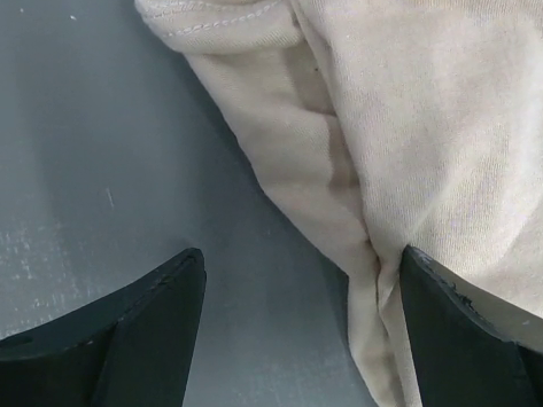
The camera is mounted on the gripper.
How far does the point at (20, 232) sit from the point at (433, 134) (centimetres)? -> 13.4 cm
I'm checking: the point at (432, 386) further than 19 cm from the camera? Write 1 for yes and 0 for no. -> 0
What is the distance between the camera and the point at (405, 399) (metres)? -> 0.168 m
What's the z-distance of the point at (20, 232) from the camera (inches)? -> 5.9 in
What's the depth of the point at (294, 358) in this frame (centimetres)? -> 16.5 cm
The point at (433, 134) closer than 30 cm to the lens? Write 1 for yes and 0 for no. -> 1
